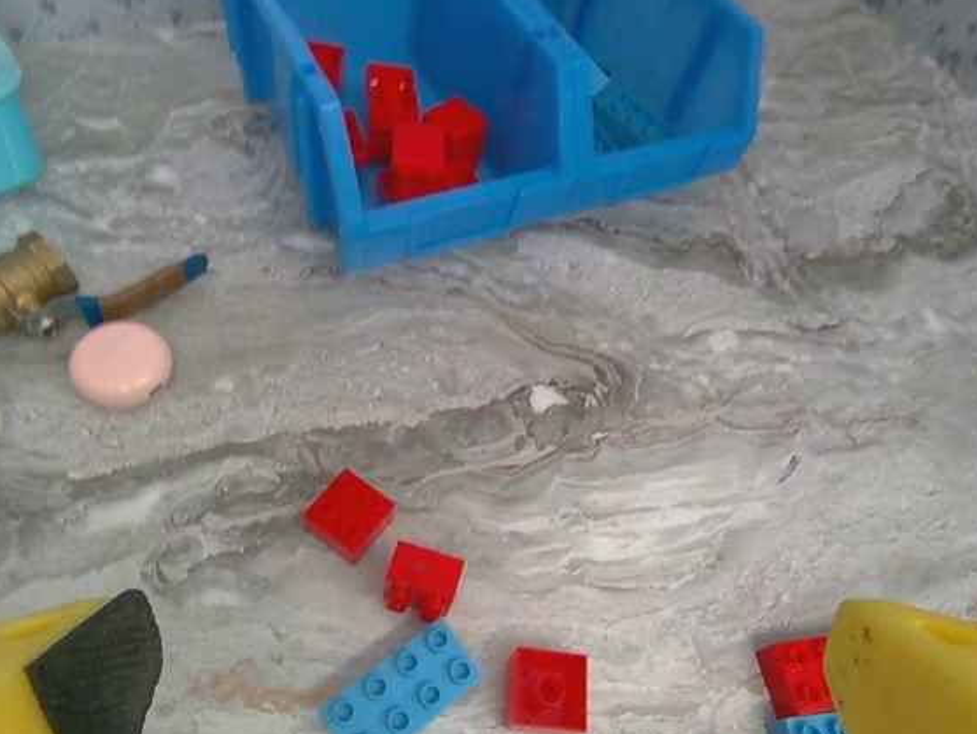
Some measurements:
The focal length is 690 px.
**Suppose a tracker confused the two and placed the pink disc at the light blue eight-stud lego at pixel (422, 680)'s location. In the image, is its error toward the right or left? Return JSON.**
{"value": "right"}

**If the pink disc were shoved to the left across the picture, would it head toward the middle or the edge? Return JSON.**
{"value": "the edge"}

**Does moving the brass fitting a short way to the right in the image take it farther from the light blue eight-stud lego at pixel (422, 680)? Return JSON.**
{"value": "no"}

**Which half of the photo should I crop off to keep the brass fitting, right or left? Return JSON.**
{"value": "right"}

